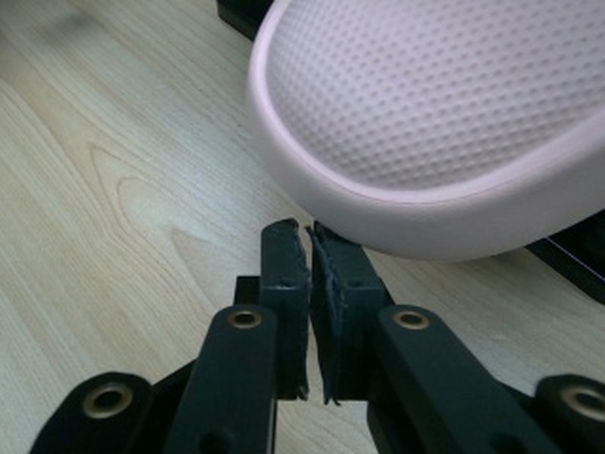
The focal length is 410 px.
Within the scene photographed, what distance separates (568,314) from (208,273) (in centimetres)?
15.4

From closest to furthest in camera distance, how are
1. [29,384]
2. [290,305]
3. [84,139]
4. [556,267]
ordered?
[290,305] < [29,384] < [556,267] < [84,139]

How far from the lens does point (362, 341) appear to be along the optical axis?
3.16 inches

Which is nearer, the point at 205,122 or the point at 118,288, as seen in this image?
the point at 118,288

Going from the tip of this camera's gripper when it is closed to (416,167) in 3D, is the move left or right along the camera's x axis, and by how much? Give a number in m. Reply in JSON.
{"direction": "right", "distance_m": 0.023}

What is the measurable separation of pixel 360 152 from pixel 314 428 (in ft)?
0.38

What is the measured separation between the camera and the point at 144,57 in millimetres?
239

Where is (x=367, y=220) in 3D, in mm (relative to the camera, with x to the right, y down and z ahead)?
(14, -1, 89)

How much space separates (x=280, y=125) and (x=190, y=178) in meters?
0.12

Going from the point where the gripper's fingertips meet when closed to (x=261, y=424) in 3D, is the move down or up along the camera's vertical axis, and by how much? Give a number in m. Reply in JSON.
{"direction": "down", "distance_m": 0.018}

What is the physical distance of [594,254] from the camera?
0.582 feet

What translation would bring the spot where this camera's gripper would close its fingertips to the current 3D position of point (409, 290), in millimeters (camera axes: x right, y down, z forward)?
(46, 21, 70)

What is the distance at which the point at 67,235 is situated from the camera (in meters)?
0.19

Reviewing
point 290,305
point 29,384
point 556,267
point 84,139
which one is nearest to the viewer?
point 290,305

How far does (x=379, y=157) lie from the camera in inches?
3.47

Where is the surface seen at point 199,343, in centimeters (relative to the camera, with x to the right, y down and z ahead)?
(-4.4, 4.9, 17.1)

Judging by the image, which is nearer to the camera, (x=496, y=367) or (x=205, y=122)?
(x=496, y=367)

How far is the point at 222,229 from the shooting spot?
193mm

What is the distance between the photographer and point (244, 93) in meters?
0.23

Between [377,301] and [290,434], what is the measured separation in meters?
0.10

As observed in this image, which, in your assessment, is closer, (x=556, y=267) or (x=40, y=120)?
(x=556, y=267)

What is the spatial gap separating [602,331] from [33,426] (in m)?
0.23

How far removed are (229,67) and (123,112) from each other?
0.216ft

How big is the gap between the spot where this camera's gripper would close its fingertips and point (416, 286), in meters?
0.09

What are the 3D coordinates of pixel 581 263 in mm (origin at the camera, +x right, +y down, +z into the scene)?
(114, 15, 178)

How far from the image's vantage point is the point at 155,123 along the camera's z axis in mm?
219

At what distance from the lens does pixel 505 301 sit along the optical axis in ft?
0.59
